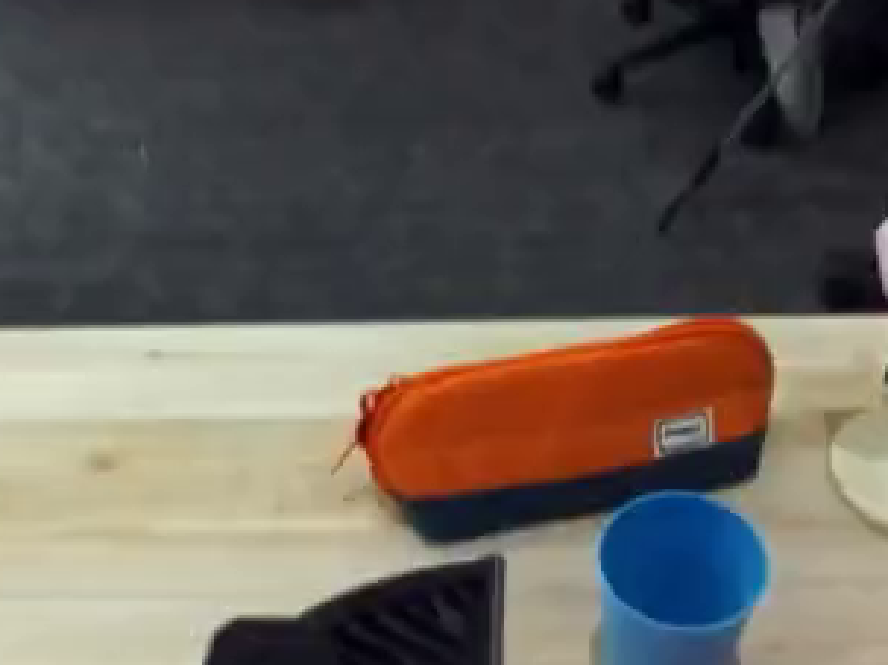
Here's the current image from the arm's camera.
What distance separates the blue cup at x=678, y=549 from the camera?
Somewhere near 52.1 cm.
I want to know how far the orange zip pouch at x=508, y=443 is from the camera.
Around 57.4 cm.
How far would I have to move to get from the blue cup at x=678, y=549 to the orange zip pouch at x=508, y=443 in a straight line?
Somewhere around 11.2 cm.
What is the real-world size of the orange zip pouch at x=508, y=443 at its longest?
Roughly 22.6 cm at its longest.
